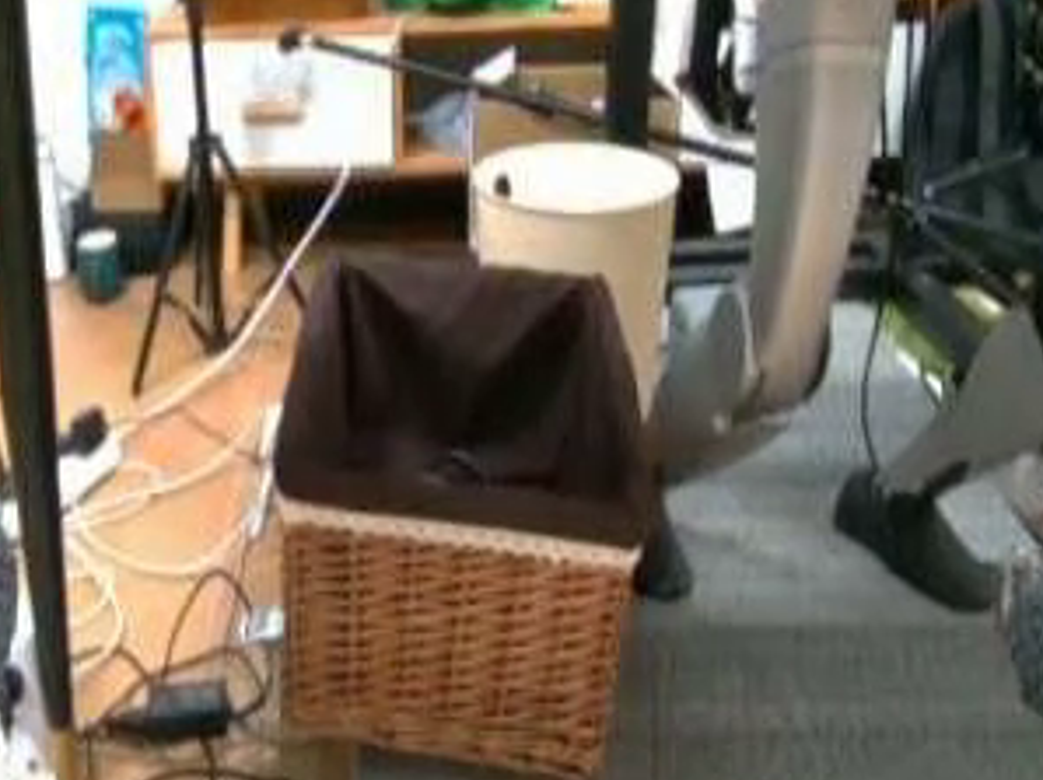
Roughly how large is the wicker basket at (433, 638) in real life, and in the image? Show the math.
Real size ≈ 28.5 cm
Opposite edges: (288, 615), (616, 667)
Size in the image = √((616 − 288)² + (667 − 615)²) = 332 px
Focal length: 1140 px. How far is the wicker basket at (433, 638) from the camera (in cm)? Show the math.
Depth = focal length × real size / size in the image = 1140 × 28.5 / 332 = 97.9 cm
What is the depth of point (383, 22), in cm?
220.0
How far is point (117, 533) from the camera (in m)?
1.615
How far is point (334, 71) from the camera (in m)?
2.188
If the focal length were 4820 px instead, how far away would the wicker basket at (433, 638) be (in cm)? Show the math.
Depth = focal length × real size / size in the image = 4820 × 28.5 / 332 = 413.8 cm
